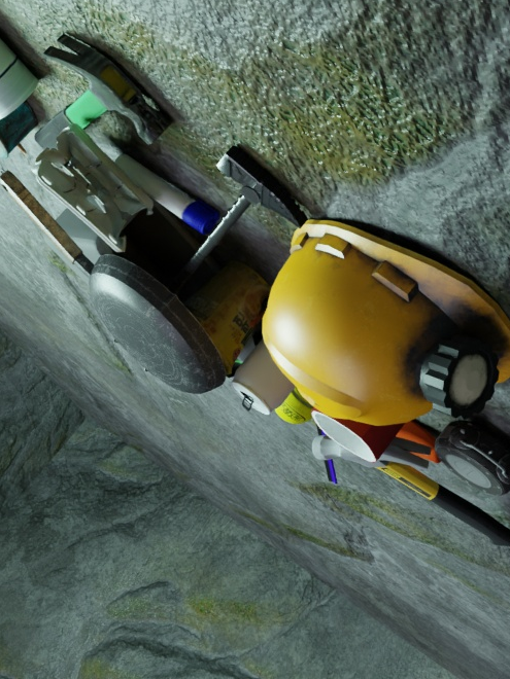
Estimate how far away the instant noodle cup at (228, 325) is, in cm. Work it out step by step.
Edges: (208, 337), (267, 283)
Physical span ~ 9.3 cm
Apparent span = sqrt((267 - 208)**2 + (337 - 283)**2) = 80 px
Focal length ~ 950 px
Distance from the camera = focal length * physical span / apparent span = 950 * 9.3 / 80 = 110.4 cm
